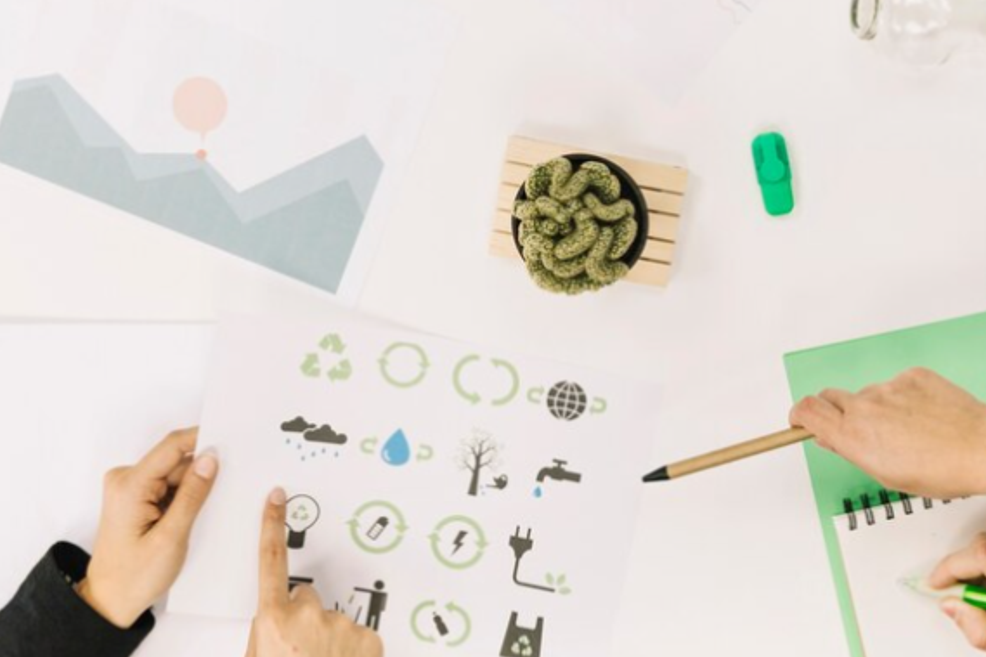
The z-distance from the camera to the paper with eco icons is 87.4 centimetres.
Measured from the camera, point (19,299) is 88.2 centimetres away.
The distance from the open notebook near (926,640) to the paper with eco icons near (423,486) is 32.5 centimetres.
